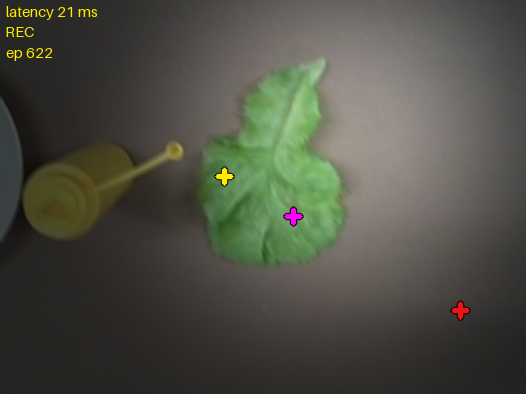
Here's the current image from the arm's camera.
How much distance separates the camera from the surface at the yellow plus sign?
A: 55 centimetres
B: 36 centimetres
A
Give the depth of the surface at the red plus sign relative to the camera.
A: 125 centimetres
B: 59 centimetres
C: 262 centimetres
B
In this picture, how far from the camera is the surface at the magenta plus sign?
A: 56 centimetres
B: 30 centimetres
A
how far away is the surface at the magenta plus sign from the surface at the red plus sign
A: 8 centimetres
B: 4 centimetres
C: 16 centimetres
C
